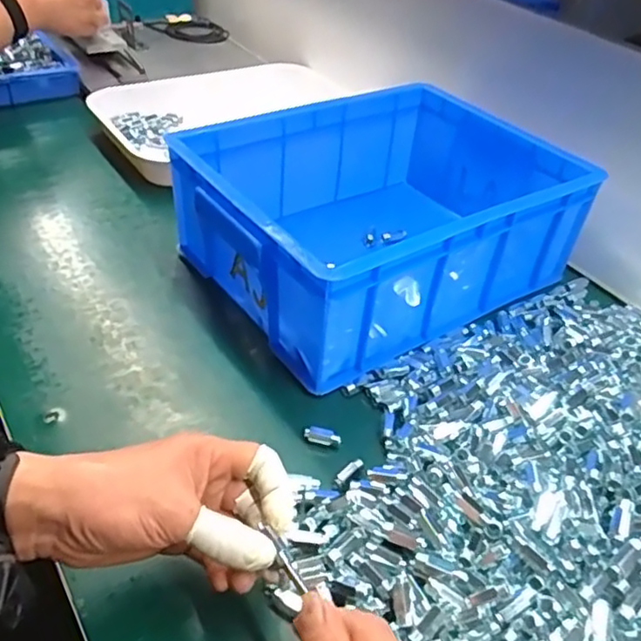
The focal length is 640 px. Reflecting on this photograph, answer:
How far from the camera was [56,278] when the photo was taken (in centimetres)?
61.6

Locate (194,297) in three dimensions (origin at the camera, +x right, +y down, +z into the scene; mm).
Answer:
(-122, -22, 614)

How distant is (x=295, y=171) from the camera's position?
0.689 metres

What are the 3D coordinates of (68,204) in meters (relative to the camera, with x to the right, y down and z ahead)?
(-0.288, -0.133, 0.726)

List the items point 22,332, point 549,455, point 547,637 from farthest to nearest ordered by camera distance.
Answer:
point 22,332 → point 549,455 → point 547,637

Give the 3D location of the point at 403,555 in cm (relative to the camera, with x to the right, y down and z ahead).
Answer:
(5.2, 14.7, 39.9)

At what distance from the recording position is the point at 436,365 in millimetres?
547

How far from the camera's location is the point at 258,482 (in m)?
0.371

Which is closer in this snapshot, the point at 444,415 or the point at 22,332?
the point at 444,415

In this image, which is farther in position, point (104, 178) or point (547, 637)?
point (104, 178)

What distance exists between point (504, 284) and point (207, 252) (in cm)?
29.0

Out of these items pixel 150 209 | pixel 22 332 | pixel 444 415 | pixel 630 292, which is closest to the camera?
pixel 444 415

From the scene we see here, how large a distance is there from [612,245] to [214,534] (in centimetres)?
51.5

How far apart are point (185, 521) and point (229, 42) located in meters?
0.991

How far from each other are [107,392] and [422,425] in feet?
0.826

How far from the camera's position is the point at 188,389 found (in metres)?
0.521

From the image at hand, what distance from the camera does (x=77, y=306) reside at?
0.587m

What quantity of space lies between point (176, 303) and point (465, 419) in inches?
11.27

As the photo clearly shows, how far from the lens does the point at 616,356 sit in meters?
0.531

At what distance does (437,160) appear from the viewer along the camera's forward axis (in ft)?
2.481

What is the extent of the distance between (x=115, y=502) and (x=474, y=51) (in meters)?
0.660

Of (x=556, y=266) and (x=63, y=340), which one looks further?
(x=556, y=266)

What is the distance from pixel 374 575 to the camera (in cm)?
39.4
